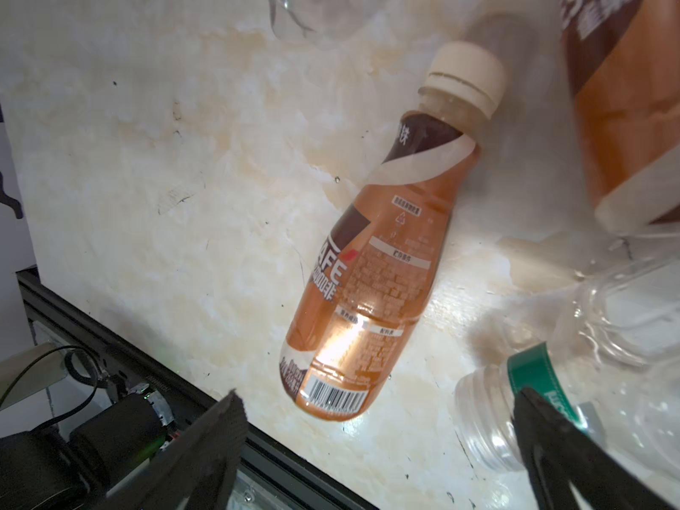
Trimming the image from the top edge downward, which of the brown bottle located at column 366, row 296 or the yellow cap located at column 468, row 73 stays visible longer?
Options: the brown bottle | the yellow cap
the brown bottle
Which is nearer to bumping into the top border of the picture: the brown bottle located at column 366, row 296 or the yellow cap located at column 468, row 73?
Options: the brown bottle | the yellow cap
the yellow cap
